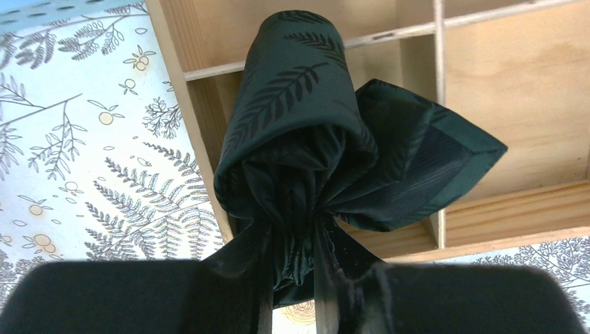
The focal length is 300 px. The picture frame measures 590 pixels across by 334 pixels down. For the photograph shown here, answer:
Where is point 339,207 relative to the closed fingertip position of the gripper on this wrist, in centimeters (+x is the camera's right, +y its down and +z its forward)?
(1.7, -0.4, -3.0)

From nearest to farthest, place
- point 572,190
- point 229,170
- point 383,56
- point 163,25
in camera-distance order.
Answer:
point 229,170
point 163,25
point 383,56
point 572,190

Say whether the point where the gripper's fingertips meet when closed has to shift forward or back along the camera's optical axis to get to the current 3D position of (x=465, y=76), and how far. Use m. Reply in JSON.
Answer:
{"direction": "forward", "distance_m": 0.020}

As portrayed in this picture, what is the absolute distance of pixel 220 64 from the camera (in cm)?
16.7

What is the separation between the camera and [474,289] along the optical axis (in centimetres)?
3.2

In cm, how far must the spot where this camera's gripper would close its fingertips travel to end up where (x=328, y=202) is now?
3.7

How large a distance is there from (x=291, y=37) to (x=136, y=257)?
19.4 cm

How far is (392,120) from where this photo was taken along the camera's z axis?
114 mm

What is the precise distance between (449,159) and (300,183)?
5.5 centimetres

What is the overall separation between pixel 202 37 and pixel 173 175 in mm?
88

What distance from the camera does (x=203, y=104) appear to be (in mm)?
141

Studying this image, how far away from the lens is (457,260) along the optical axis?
216 millimetres

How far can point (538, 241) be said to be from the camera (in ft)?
0.533

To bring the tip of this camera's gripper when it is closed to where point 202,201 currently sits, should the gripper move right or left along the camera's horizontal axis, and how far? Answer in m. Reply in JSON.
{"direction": "left", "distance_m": 0.063}

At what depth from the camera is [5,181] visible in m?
0.197

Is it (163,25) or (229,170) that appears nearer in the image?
(229,170)

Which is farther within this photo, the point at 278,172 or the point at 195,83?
the point at 195,83

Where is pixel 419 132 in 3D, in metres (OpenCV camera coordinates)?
(0.044, -0.014, 0.108)

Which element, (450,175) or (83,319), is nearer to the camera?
(83,319)

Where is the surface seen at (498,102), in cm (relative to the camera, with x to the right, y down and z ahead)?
(11.7, -4.0, 17.4)

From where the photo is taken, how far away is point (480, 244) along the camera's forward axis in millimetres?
160

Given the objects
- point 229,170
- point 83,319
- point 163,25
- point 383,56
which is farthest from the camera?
point 383,56

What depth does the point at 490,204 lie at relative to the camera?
0.625 ft

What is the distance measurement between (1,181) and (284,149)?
0.217 meters

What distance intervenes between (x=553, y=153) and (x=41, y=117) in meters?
0.316

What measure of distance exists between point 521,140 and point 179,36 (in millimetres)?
199

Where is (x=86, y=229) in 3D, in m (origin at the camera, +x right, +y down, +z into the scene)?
(-0.148, 0.042, 0.209)
